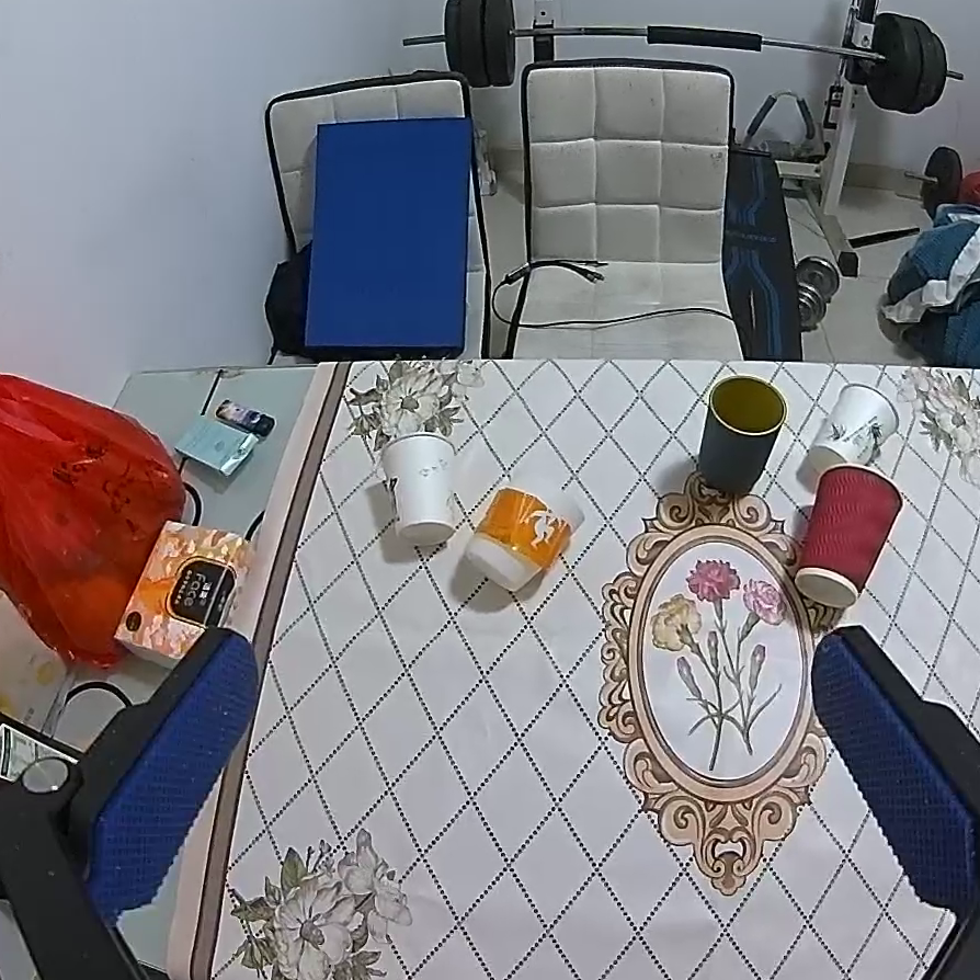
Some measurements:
Q: Suppose someone at the camera is told the orange cup at pixel x=522, y=536 is rightward of the printed white cup at pixel x=854, y=429. Were they told the truth?
[A] no
[B] yes
A: [A]
Q: If the camera rolled a half turn around its lens axis, which side of the image would the red bag at pixel x=35, y=494 be on, right or left?
[A] left
[B] right
A: [B]
Q: Would light from a torch held at the orange cup at pixel x=522, y=536 have to travel right or left across the picture to reach the red cup at pixel x=845, y=533?
[A] right
[B] left
A: [A]
